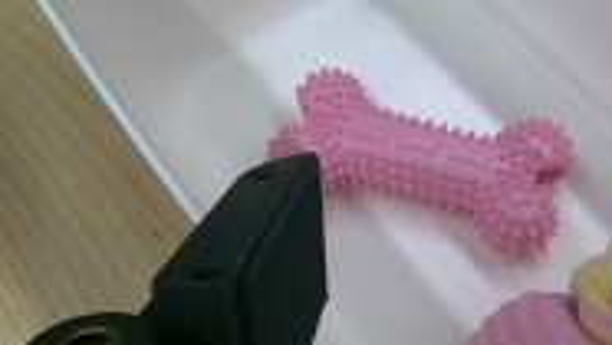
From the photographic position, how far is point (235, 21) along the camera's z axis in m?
0.337

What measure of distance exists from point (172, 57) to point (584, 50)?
0.578 feet

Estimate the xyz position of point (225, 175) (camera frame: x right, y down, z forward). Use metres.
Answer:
(-0.032, 0.002, 0.312)

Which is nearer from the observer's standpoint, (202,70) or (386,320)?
(386,320)

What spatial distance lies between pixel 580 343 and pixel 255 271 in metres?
0.170

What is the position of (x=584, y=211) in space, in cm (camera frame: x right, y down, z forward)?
(11.4, 1.6, 27.9)

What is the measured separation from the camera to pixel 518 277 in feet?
0.883

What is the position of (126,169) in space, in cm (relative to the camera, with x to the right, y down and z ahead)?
(-7.4, -0.1, 33.0)

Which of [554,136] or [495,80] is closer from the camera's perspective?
[554,136]

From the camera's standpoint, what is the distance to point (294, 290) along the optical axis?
91mm

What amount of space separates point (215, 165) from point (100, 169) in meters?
0.052

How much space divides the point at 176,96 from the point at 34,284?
0.094 m

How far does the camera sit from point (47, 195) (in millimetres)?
329

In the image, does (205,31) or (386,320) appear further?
(205,31)

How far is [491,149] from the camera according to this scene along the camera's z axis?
10.38 inches

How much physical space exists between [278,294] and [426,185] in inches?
7.37

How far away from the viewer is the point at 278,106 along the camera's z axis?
1.071ft

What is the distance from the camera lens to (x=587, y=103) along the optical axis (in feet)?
0.967

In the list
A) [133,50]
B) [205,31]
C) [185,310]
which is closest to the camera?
[185,310]

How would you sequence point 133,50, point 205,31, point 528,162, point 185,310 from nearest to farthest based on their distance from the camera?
point 185,310 → point 528,162 → point 133,50 → point 205,31

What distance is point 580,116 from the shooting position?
0.294 metres

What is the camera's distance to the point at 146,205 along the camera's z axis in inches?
12.58

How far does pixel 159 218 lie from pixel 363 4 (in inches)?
5.37
